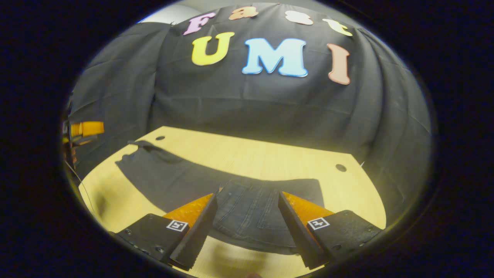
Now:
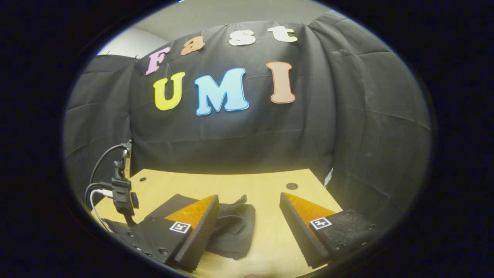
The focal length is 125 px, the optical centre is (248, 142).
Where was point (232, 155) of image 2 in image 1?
[277, 123]
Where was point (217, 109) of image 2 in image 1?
[270, 70]
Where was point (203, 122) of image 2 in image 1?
[249, 81]
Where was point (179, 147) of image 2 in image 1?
[212, 105]
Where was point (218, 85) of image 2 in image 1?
[274, 48]
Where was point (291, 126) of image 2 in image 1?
[341, 107]
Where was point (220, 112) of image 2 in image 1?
[273, 74]
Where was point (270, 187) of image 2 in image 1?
[320, 165]
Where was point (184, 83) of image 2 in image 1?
[232, 42]
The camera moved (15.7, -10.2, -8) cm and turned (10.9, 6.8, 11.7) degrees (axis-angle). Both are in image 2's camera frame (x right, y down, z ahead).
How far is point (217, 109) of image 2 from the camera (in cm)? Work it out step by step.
Match in image 1: (270, 70)
Lens distortion: too large to triangulate
Depth ≈ 72.1 cm
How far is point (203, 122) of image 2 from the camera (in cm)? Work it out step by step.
Match in image 1: (249, 81)
Lens distortion: too large to triangulate
Depth ≈ 75.6 cm
